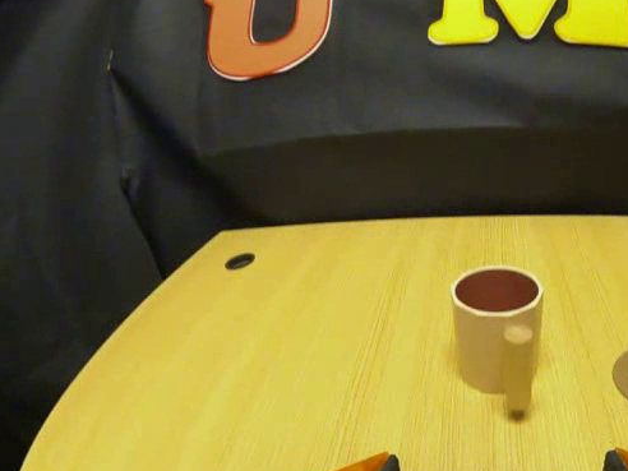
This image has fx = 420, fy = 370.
Could you work out the distance between the wooden table located at (x=292, y=366) and the spot at (x=486, y=158) (millimeters)? Return JSON. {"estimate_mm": 448}
Find the depth of the beige cup located at (x=498, y=326). Use millimeters. Return JSON. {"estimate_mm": 265}
I want to know how far the spot at (x=489, y=142) is from the camera. Use millimeters. Return JSON. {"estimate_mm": 579}
How far is the spot at (x=489, y=142) to the spot at (x=299, y=309) (millimeters)? Return JSON. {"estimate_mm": 395}
What distance is the wooden table located at (x=292, y=366) from the camera at (millimeters)? Return JSON. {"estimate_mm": 405}
